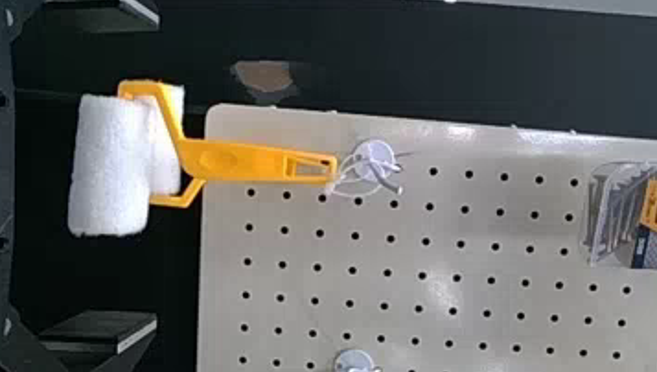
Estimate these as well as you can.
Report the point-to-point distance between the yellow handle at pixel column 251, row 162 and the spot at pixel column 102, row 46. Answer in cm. 20.7 cm
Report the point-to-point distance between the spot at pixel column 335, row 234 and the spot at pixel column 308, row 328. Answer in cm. 8.5 cm
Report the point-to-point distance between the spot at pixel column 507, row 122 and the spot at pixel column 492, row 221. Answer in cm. 8.5 cm
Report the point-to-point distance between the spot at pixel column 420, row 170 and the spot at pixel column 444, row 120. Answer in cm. 5.0 cm
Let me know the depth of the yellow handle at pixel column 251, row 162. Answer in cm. 23.9 cm
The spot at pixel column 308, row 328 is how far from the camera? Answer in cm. 34.2 cm
